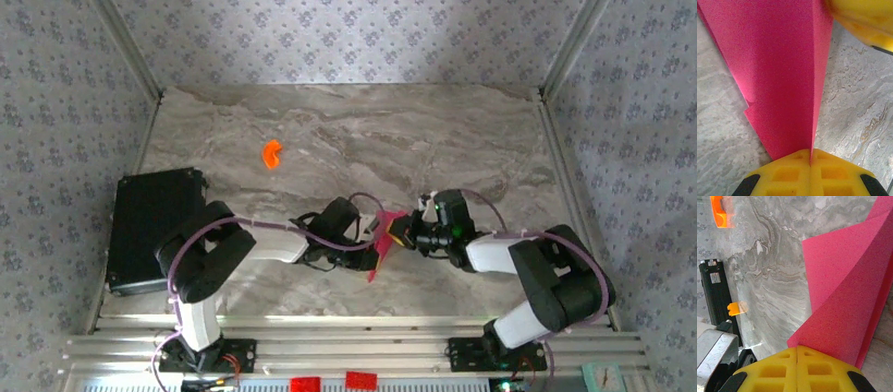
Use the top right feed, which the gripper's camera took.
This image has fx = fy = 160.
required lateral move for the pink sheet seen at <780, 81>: Left
